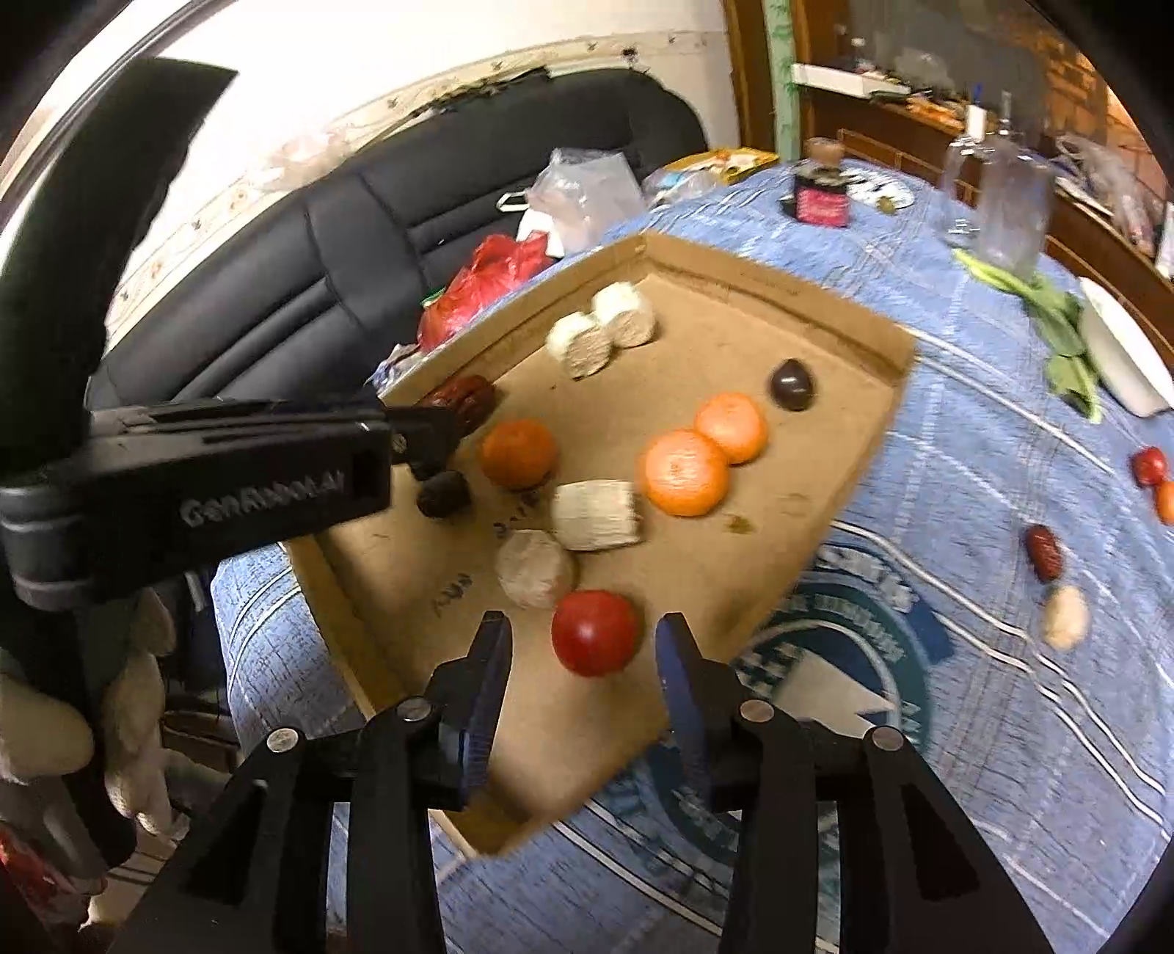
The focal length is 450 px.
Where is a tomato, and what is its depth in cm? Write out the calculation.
Location: (593, 627)
Edges: (552, 633), (637, 633)
Size in the image = 637 - 552 = 85 px
Actual size ~ 3.1 cm
Distance = focal length * actual size / size in the image = 450 * 3.1 / 85 = 16.4 cm
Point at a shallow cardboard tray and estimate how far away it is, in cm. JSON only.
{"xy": [397, 588], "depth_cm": 20.0}
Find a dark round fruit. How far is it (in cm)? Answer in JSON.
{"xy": [792, 389], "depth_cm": 20.0}
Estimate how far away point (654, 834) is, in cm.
12.9
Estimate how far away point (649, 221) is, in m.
0.31
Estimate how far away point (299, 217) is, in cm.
68.0
